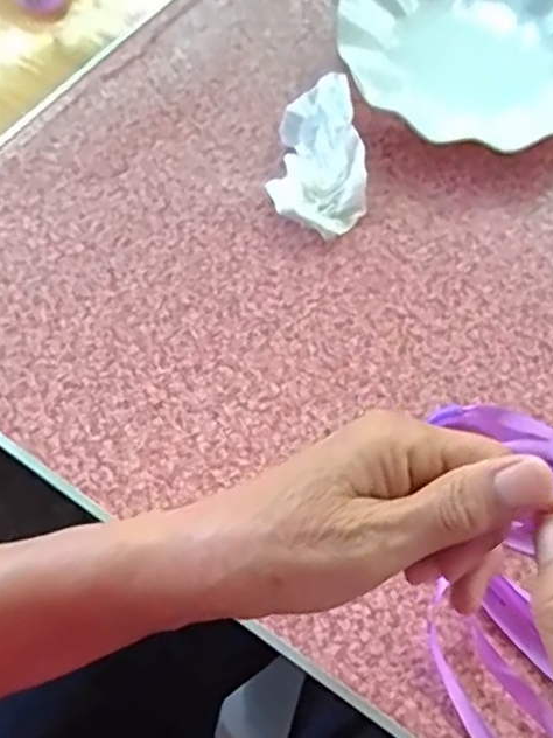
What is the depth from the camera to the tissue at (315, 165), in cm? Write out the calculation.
Edge pixels: (327, 73), (326, 238)
Actual size across the line of sight ≈ 10.2 cm
Size in the image = √((327 − 326)² + (238 − 73)²) = 165 px
Focal length ≈ 740 px
Depth = focal length × actual size ÷ size in the image = 740 × 10.2 ÷ 165 = 45.7 cm
